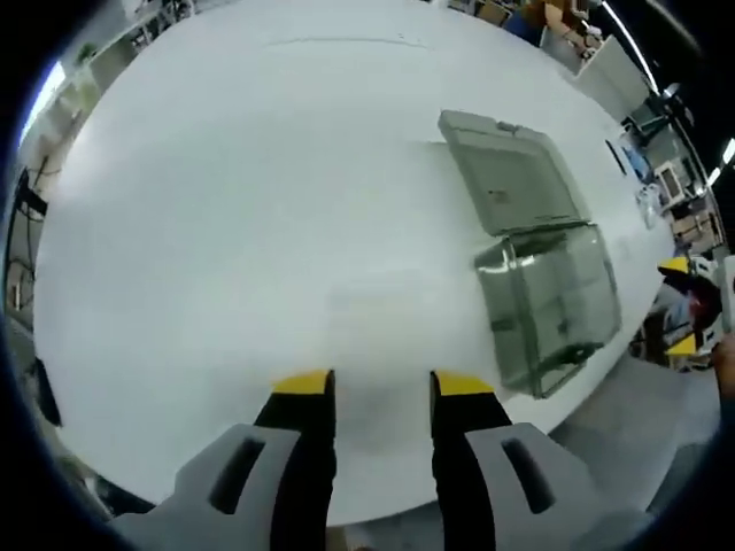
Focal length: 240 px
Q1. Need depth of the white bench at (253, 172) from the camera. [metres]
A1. 0.169 metres.

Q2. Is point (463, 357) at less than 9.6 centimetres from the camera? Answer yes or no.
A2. No.

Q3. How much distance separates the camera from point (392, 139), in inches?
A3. 8.0 inches.

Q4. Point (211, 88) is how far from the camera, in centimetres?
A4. 18.7 centimetres.

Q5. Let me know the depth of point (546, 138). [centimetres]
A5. 21.1 centimetres.

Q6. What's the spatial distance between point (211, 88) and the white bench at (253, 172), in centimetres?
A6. 18.1 centimetres.

